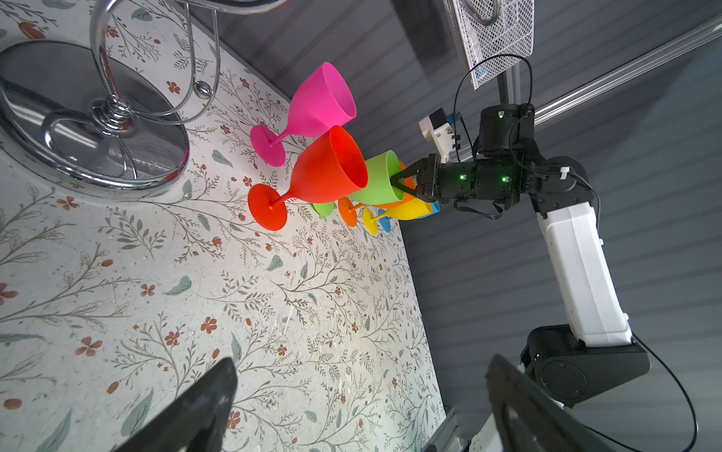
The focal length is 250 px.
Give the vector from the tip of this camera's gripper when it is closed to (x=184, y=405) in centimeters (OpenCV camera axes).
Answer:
(-4.8, -0.5, -2.4)

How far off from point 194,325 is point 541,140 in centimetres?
97.2

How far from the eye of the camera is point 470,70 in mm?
471

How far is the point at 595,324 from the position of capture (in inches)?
13.38

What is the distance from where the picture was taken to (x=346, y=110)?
0.420m

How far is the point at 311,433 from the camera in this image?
341mm

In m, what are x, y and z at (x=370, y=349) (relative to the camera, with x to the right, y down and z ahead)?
(0.020, 0.235, 0.516)

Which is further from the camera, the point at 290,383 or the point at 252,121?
the point at 252,121

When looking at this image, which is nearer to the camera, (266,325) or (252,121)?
(266,325)

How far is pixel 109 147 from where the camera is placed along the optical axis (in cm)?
24.2

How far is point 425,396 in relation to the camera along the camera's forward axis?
643mm

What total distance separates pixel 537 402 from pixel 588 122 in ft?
3.154

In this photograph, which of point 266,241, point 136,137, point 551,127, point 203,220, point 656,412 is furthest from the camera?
point 551,127

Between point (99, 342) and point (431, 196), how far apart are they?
40.5 cm

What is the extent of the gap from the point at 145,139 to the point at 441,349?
869mm

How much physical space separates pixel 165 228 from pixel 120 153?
77mm

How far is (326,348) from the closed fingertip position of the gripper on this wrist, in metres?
0.354

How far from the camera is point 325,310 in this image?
44.2cm

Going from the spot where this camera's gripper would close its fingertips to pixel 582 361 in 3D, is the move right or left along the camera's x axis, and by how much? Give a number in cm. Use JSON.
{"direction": "right", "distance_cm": 29.5}

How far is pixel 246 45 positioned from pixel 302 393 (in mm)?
583

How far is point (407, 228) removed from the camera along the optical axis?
0.974 metres

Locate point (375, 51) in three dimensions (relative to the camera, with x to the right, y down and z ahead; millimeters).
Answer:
(31, -353, 547)

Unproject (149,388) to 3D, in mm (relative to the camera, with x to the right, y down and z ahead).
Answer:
(-187, 134, 223)

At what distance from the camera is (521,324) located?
2.361 feet

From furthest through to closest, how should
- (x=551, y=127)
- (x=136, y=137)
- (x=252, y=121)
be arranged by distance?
(x=551, y=127) → (x=252, y=121) → (x=136, y=137)

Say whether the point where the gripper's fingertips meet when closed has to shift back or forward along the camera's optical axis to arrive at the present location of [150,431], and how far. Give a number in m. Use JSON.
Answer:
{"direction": "back", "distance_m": 0.032}

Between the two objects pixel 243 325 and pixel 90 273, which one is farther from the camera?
pixel 243 325
